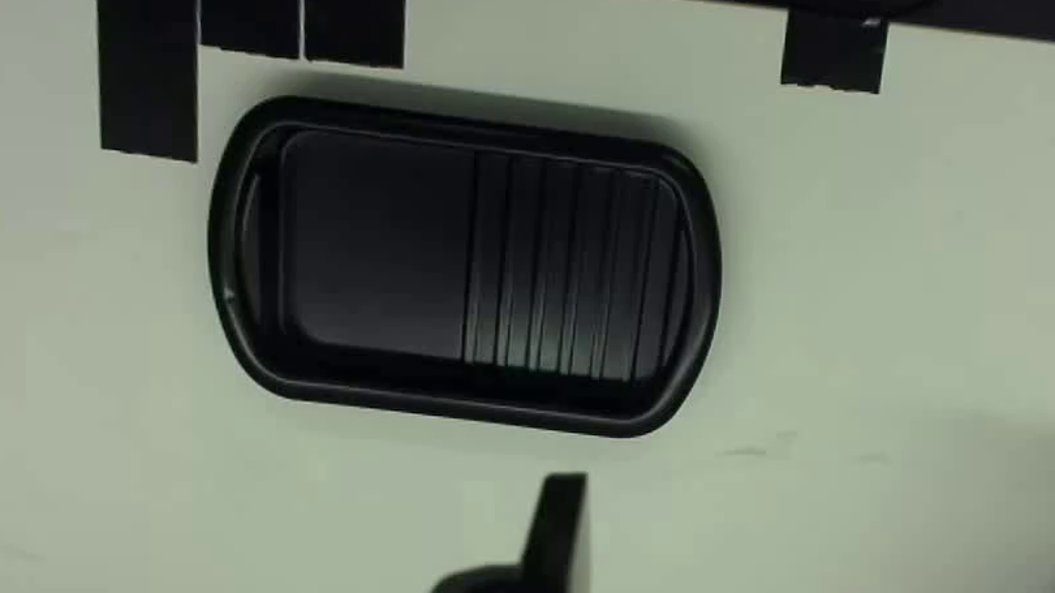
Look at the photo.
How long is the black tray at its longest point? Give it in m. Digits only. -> 0.260
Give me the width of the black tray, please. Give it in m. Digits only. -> 0.154
